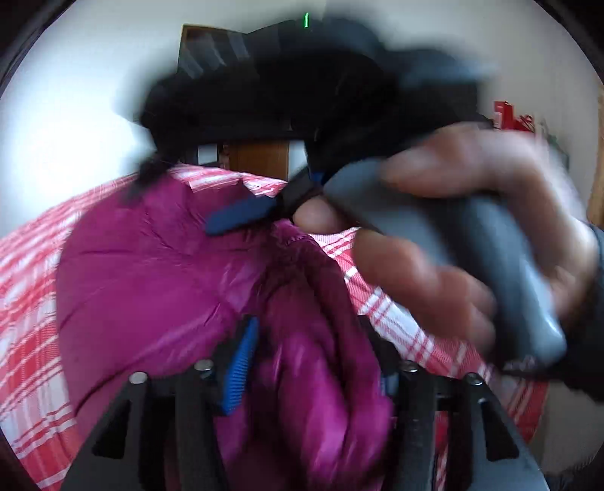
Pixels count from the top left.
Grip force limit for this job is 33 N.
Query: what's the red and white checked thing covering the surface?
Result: a checked cloth
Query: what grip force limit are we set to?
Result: The grip force limit is 33 N.
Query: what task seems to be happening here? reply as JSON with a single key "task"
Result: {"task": "handling or folding a purple padded fabric item"}
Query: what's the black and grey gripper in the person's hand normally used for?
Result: It's used to grasp and move objects.
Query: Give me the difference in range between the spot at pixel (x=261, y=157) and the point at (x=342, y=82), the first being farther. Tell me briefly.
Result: Looks like 234.8 cm.
